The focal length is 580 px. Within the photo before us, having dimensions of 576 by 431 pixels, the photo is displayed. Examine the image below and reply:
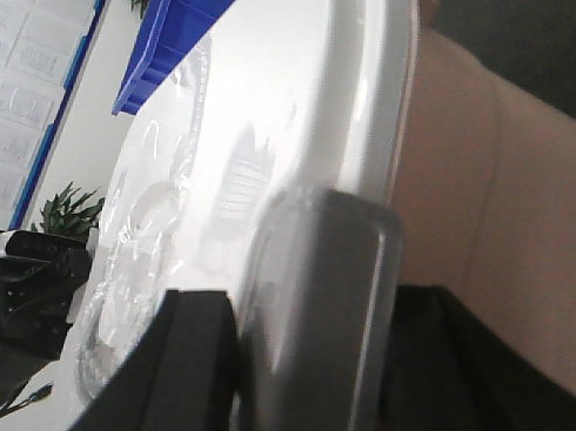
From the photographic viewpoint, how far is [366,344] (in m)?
0.09

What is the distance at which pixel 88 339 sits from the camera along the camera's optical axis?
22.9 centimetres

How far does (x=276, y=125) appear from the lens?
0.13 meters

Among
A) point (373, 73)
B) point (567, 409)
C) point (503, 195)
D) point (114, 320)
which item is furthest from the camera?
point (114, 320)

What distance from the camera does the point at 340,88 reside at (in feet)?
0.37

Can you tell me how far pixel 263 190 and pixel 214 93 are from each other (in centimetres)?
6.9

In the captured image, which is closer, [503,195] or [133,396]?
[133,396]

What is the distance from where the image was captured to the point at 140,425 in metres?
0.07

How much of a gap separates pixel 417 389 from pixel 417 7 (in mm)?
75

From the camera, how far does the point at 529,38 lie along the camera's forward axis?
0.31 meters

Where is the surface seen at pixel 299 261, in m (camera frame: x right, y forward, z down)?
(0.002, 0.094, 0.007)

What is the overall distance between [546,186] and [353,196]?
7.9 centimetres

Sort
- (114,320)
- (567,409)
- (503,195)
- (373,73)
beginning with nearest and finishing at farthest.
(567,409) → (373,73) → (503,195) → (114,320)

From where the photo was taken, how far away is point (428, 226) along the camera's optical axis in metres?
0.13

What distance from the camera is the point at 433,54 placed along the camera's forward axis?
0.13 metres

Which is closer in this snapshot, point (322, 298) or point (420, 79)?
point (322, 298)

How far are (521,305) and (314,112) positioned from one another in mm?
76

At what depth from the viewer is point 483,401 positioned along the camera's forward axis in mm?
76

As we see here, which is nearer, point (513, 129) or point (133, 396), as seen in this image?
point (133, 396)

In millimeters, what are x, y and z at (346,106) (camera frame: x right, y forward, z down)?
(11, 110, -21)

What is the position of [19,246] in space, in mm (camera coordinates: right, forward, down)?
(-198, 434, 22)

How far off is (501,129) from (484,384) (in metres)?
0.08

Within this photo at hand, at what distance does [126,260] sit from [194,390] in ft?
0.46
